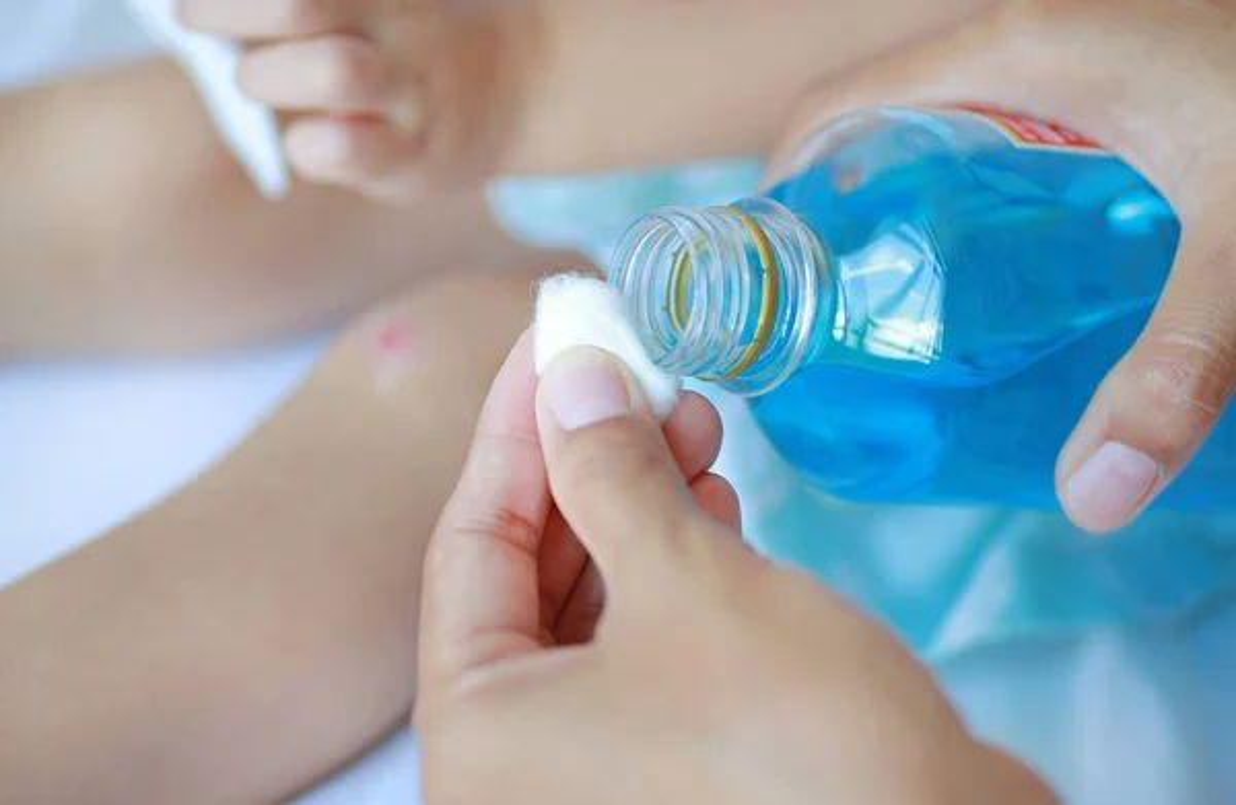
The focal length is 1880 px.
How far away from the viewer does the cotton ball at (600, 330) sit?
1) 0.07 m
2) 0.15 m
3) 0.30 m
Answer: 3
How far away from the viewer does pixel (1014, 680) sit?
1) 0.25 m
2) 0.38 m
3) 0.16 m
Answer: 2
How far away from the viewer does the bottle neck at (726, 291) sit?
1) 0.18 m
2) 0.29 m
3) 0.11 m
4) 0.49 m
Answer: 2
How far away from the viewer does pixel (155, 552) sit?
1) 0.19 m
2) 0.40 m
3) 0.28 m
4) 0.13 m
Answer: 2
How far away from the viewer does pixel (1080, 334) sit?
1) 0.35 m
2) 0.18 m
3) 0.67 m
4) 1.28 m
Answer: 1
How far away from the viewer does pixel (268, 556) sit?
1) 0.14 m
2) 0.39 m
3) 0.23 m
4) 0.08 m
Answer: 2
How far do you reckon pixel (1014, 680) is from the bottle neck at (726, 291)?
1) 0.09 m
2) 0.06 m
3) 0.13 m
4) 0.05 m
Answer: 3
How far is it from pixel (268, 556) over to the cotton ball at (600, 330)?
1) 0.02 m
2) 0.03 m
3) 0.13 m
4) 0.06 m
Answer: 3
